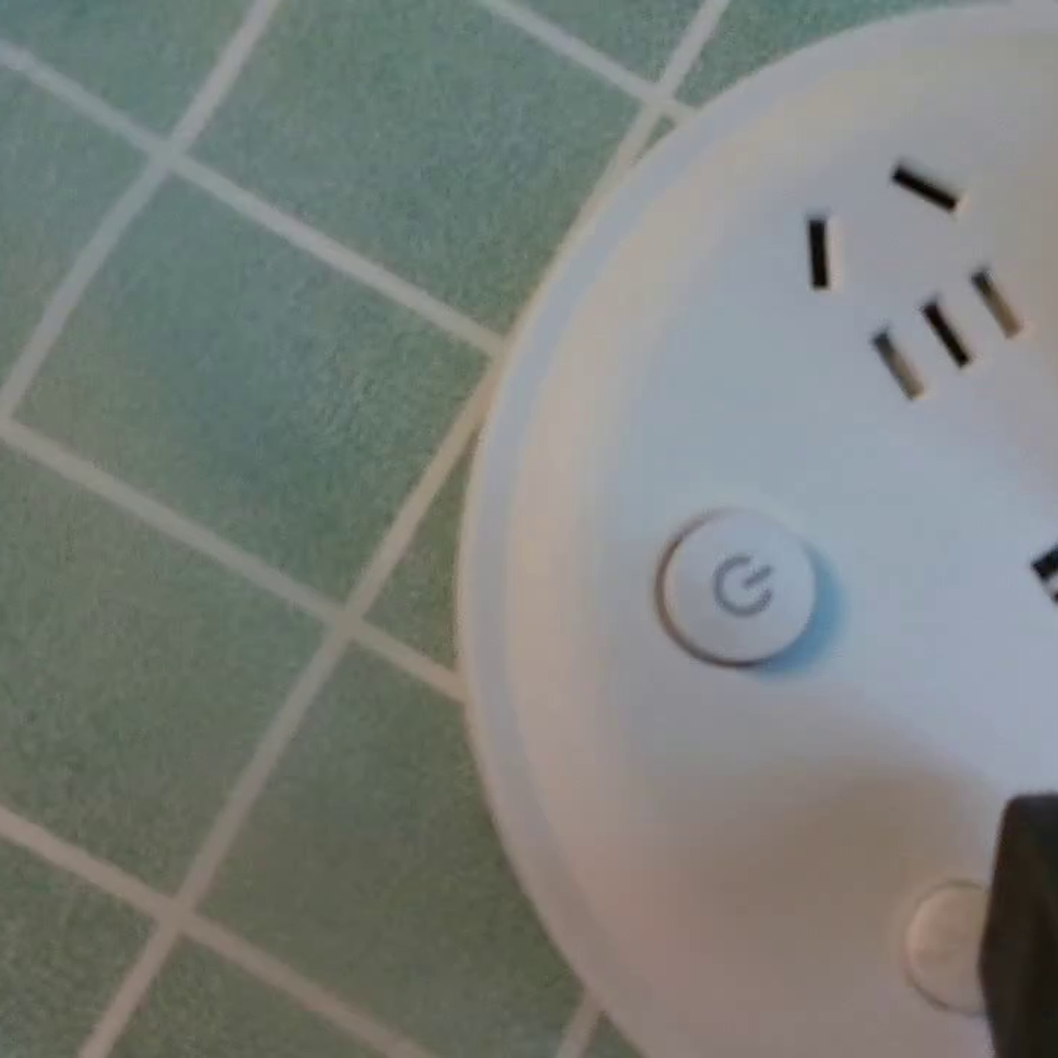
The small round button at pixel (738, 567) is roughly 15 mm across.
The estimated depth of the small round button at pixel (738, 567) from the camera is 130 mm.
